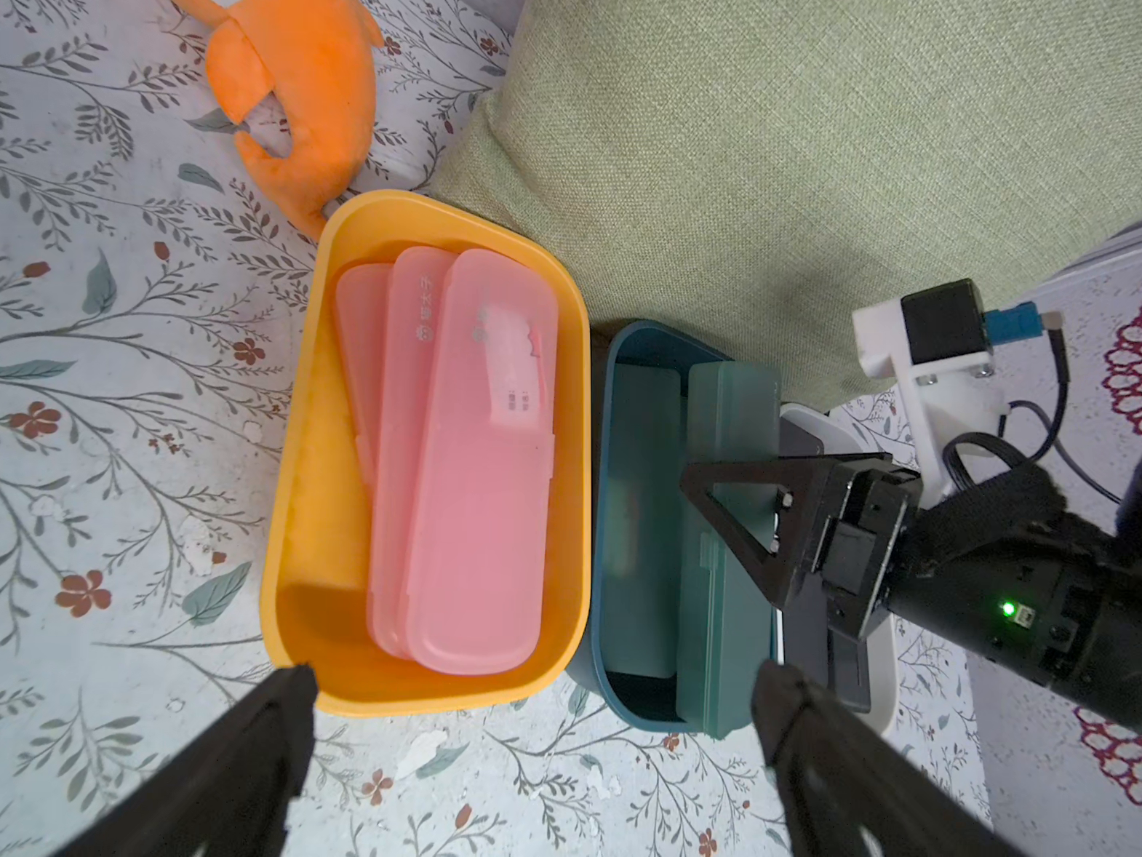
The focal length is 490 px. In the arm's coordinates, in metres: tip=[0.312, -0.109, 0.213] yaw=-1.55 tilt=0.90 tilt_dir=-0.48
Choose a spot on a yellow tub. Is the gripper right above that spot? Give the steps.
Yellow tub: pixel (318, 534)
Going straight down, the gripper lands at: (364, 619)
Gap right in the image ≈ -0.020 m
Gap up in the image ≈ 0.038 m
Image right, in the arm's axes = (cos(yaw), sin(yaw)) = (cos(-1.55), sin(-1.55)) = (0.021, -1.000)
Image up, in the arm's axes = (-sin(yaw), cos(yaw)) = (1.000, 0.021)
Move = gap right · image right + gap up · image up = -0.020 · (0.021, -1.000) + 0.038 · (1.000, 0.021) = (0.038, 0.021) m
Goal = tip + move = (0.312, -0.109) + (0.038, 0.021) = (0.350, -0.088) m
Distance to move = √(0.038² + 0.021²) = 0.043 m
Lined up (within 0.02 m)? 0.043 ≥ 0.02, so no
